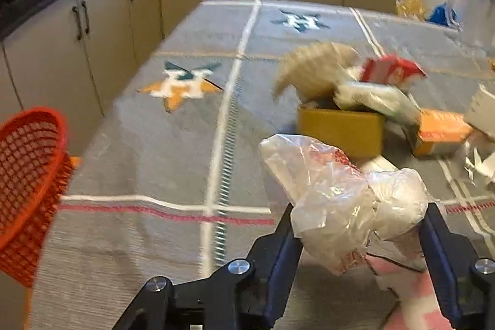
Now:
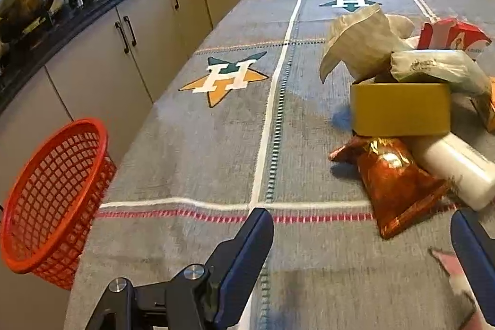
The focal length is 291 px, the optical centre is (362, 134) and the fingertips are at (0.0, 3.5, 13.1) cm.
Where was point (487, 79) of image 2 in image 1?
[417, 112]
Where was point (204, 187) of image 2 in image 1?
[162, 188]
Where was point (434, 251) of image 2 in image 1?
[364, 253]
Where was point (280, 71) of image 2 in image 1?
[232, 84]
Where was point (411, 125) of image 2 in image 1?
[347, 148]
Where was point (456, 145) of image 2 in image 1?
[385, 167]
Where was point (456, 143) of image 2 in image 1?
[385, 165]
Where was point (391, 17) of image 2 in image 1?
[339, 48]
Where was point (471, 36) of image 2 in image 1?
[408, 71]
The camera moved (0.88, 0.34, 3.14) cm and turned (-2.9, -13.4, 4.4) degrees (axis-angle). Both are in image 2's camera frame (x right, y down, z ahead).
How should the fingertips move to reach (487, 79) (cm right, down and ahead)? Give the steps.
Match in image 1: (417, 112)
Lens distortion: too large to triangulate
Depth: about 20.4 cm
Right of the camera: about 9.5 cm
Down from the camera: about -4.2 cm
From the fingertips = (right, down, depth) - fingertips = (9.5, -4.2, 20.4) - (0.0, 3.5, 13.1) = (9.5, -7.7, 7.3) cm
If I closed now, would that point be between the fingertips? no
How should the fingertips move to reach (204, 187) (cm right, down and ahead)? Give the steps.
Match in image 1: (162, 188)
Lens distortion: too large to triangulate
Depth: about 17.8 cm
Right of the camera: about -11.0 cm
Down from the camera: about 3.7 cm
From the fingertips = (right, down, depth) - fingertips = (-11.0, 3.7, 17.8) - (0.0, 3.5, 13.1) = (-11.0, 0.2, 4.7) cm
If I closed now, would that point be between the fingertips? no
